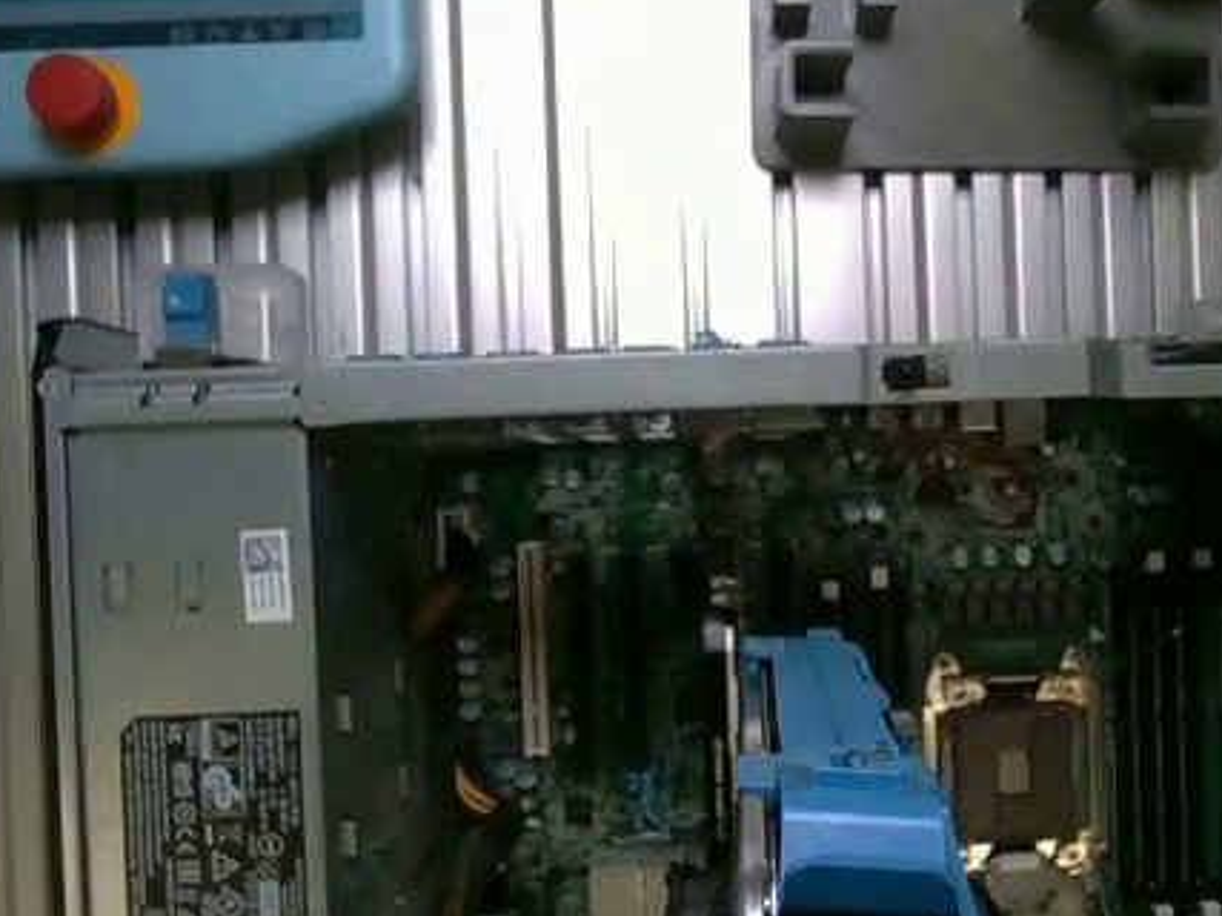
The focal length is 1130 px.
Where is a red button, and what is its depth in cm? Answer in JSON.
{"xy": [72, 98], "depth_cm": 41.6}
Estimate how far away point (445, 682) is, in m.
0.457
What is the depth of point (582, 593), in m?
0.464
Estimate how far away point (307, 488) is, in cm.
31.6
